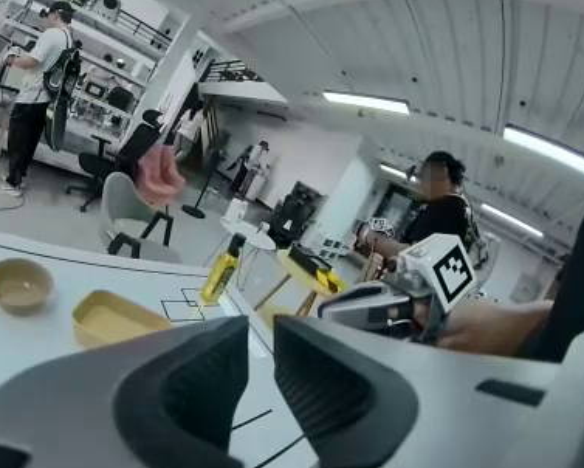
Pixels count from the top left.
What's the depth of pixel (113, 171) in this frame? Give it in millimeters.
approximately 1911 millimeters
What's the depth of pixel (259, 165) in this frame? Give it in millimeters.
approximately 4816 millimeters
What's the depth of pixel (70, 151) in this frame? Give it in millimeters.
approximately 1948 millimeters
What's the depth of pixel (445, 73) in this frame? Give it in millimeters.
approximately 1863 millimeters
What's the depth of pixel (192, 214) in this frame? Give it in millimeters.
approximately 3341 millimeters
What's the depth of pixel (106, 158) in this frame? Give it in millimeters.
approximately 1962 millimeters
